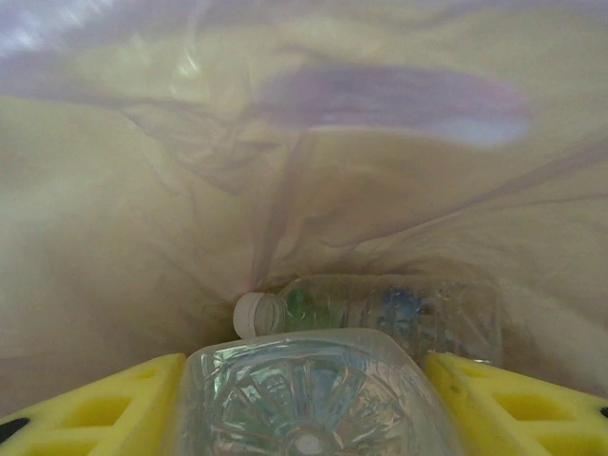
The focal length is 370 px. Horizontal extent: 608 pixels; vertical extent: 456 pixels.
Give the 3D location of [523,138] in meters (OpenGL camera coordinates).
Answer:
(0.068, 0.028, -0.115)

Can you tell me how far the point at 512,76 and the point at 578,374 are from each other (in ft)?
0.46

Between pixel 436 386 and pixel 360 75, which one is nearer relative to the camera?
pixel 436 386

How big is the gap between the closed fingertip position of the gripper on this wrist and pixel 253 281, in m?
0.15

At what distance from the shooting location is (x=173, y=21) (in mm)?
87

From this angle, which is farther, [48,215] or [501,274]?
[501,274]

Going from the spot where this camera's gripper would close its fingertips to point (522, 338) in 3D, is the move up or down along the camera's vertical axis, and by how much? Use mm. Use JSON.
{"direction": "down", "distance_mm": 20}

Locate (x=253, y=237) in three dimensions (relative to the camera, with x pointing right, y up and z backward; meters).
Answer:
(-0.028, -0.005, -0.193)

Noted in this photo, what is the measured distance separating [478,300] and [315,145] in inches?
5.18

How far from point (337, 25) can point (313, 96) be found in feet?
0.09

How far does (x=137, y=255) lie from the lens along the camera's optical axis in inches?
5.95

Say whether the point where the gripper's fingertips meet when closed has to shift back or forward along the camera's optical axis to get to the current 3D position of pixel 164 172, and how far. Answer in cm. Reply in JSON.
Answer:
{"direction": "forward", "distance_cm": 3.6}

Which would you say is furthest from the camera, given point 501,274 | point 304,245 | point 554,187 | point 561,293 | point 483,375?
point 304,245

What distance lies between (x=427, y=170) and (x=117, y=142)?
11.0 centimetres

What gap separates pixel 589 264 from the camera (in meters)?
0.14

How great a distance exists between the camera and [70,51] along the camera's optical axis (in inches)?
3.29

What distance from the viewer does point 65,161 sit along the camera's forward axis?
0.10 metres

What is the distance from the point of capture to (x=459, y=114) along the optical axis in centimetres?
11.9

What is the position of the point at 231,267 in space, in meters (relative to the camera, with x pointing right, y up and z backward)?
(-0.043, -0.022, -0.210)

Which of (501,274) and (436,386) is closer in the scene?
(436,386)

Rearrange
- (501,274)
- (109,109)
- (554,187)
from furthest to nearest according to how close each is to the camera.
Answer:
(501,274) → (554,187) → (109,109)

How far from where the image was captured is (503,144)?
0.12 meters

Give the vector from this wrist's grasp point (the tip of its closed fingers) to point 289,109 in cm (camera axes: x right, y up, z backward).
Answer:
(-0.8, 7.6, -3.1)

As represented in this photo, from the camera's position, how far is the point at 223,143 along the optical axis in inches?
5.06

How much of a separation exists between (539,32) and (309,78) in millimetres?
60

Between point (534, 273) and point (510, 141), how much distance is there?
0.07 m

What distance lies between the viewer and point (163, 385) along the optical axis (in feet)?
0.25
